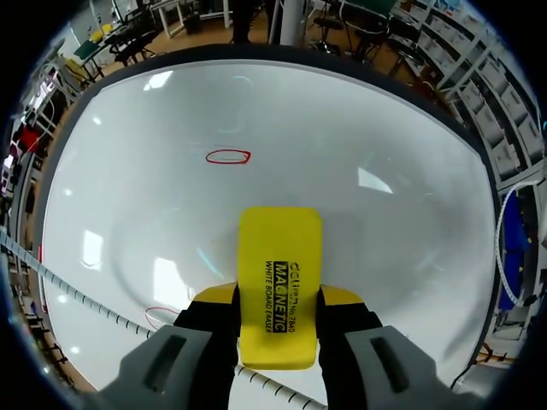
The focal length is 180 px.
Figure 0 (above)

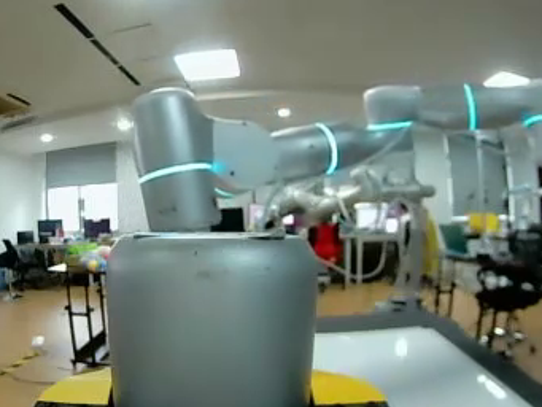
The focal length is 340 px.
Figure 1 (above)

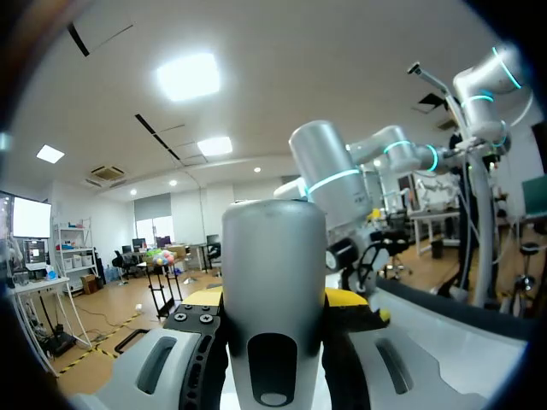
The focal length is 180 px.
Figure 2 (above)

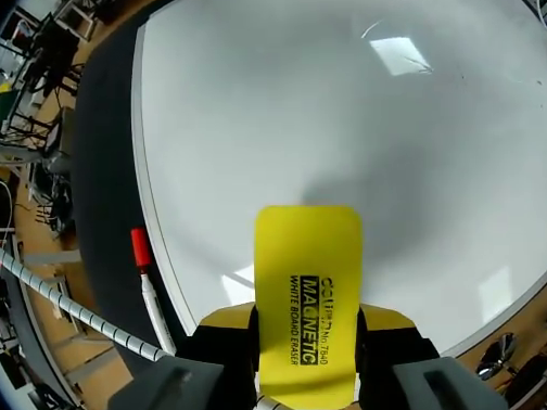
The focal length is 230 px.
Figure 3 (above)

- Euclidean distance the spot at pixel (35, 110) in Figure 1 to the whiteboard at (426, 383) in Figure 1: 186.9 inches
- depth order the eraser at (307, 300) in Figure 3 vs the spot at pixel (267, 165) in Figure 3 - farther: the spot at pixel (267, 165) in Figure 3
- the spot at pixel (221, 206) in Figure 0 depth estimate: 5.2 inches
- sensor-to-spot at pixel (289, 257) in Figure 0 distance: 3.7 inches
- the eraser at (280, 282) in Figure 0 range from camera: 3.5 inches
